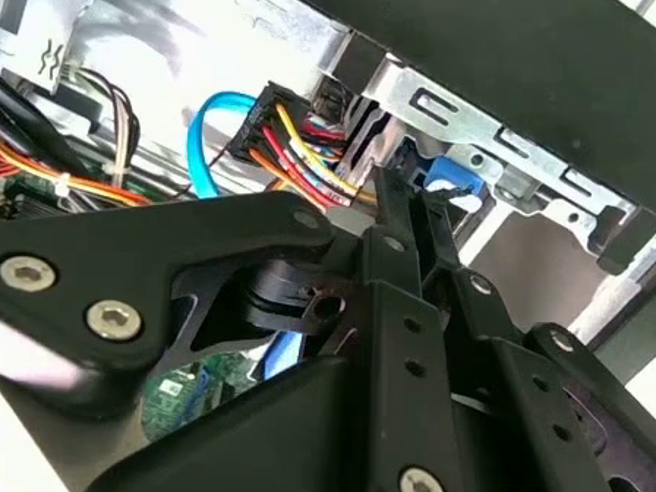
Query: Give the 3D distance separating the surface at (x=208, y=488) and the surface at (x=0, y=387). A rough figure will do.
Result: 3 centimetres.
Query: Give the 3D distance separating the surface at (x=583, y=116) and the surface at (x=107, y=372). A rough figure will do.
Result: 12 centimetres.
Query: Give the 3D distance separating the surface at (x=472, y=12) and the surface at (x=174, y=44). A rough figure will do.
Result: 21 centimetres.
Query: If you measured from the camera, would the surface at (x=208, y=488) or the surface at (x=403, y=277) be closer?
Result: The surface at (x=208, y=488).
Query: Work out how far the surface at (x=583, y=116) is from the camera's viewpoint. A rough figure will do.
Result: 14 centimetres.
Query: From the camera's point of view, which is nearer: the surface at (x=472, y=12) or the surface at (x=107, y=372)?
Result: The surface at (x=107, y=372).
